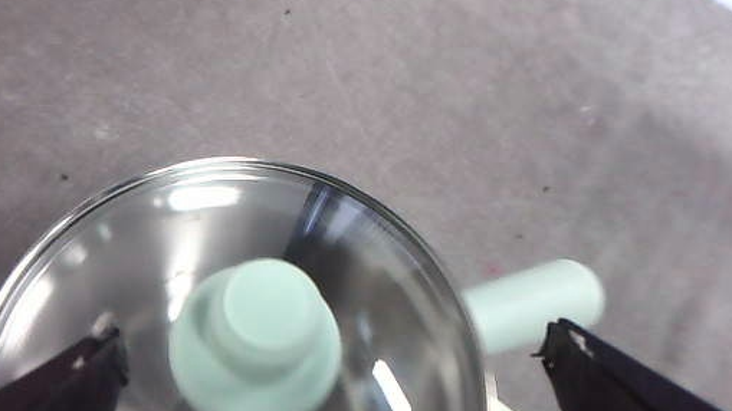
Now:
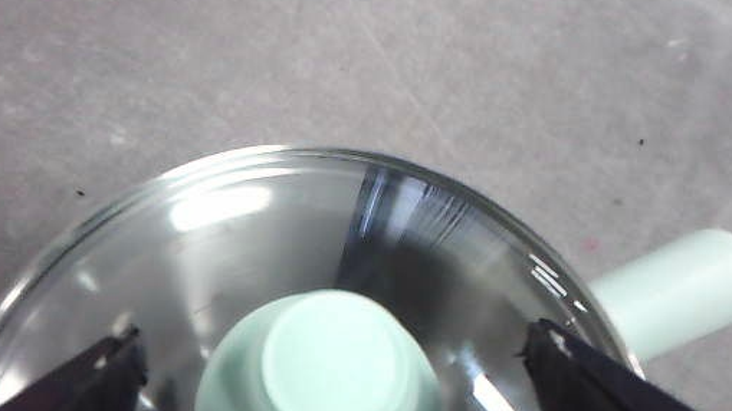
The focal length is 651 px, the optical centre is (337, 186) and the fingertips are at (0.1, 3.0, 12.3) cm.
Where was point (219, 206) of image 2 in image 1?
[193, 199]
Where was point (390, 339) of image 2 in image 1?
[308, 292]
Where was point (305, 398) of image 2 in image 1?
[251, 322]
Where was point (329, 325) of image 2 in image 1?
[270, 278]
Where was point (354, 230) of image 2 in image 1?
[299, 230]
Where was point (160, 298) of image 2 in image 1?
[141, 265]
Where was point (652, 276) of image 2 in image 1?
[515, 289]
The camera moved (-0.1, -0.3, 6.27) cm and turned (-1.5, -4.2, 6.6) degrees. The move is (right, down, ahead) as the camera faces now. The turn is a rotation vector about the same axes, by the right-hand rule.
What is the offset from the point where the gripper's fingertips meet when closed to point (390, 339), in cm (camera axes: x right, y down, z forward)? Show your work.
Match in image 1: (308, 292)
Lens distortion: small
Without the rotation = (308, 292) rotated by (1.5, 4.2, -6.6) degrees = (367, 274)
Disparity in y = 274 - 339 = -65 px
Pixels from centre = 274 - 186 = 88 px
Depth = (focal length * move down - pixels from centre * move ahead) / disparity = (651 * (-0.3) - 88 * 6.27) / (-65) = (-195.3 - 551.76) / (-65) = -747.06 / (-65) = 11.5 cm
Right of the camera = (x - centre x) * depth / focal length = (390 - 337) * 11.5 / 651 = 0.9 cm
Down from the camera = (y - centre y) * depth / focal length = (339 - 186) * 11.5 / 651 = 2.7 cm
From the fingertips = (right, down, depth) - fingertips = (0.9, 2.7, 11.5) - (0.1, 3.0, 12.3) = (0.8, -0.3, -0.8) cm
Is that point where the fingertips would close? yes
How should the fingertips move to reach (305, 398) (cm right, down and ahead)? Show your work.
Match in image 1: (251, 322)
Lens distortion: small
Without the rotation = (251, 322) rotated by (1.5, 4.2, -6.6) degrees = (314, 310)
Disparity in y = 310 - 398 = -88 px
Pixels from centre = 310 - 186 = 124 px
Depth = (focal length * move down - pixels from centre * move ahead) / disparity = (651 * (-0.3) - 124 * 6.27) / (-88) = (-195.3 - 777.48) / (-88) = -972.78 / (-88) = 11.1 cm
Right of the camera = (x - centre x) * depth / focal length = (305 - 337) * 11.1 / 651 = -0.5 cm
Down from the camera = (y - centre y) * depth / focal length = (398 - 186) * 11.1 / 651 = 3.6 cm
From the fingertips = (right, down, depth) - fingertips = (-0.5, 3.6, 11.1) - (0.1, 3.0, 12.3) = (-0.6, 0.6, -1.2) cm
Is that point where the fingertips would close? yes
